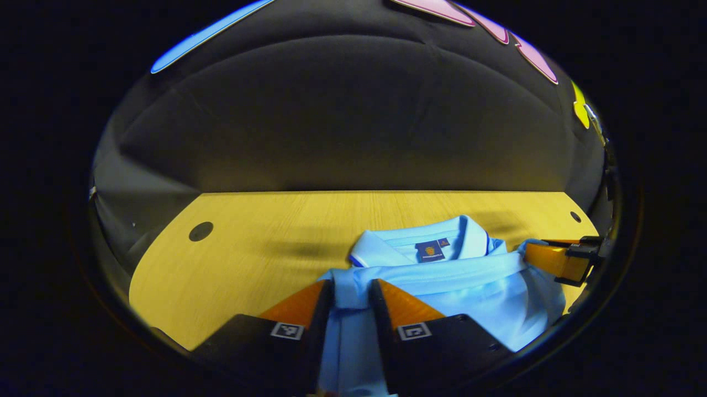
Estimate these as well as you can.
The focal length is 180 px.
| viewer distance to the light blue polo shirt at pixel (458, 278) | 12.6 cm. |
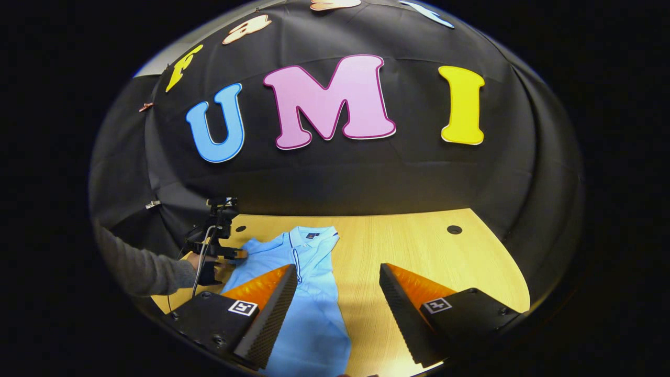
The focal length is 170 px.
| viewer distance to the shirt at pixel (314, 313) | 24.6 cm. |
